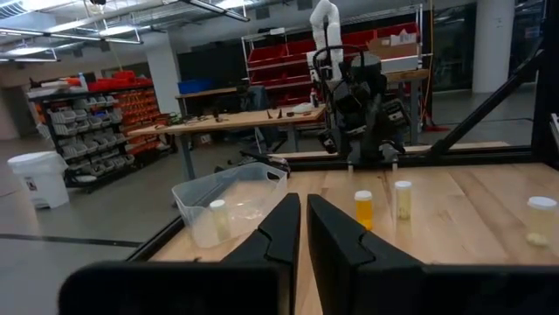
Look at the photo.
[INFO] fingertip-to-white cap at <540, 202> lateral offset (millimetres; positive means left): -325
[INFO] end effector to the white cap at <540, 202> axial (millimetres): 228
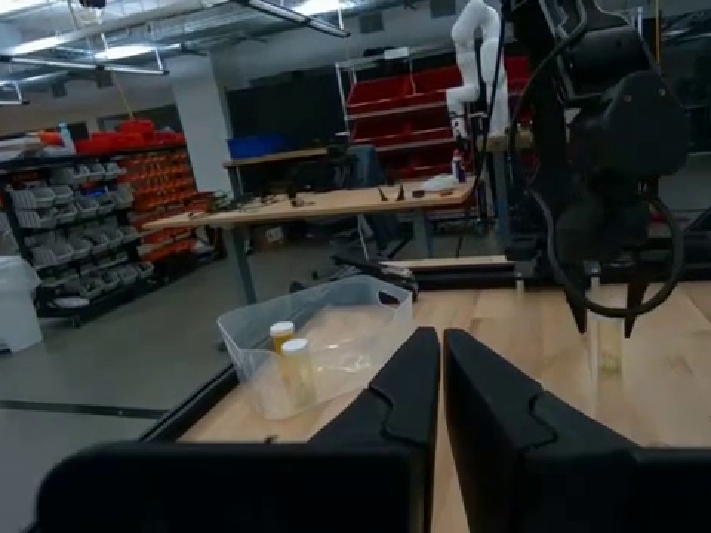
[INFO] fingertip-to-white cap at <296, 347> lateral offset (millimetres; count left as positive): +117
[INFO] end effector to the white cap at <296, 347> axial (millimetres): 324
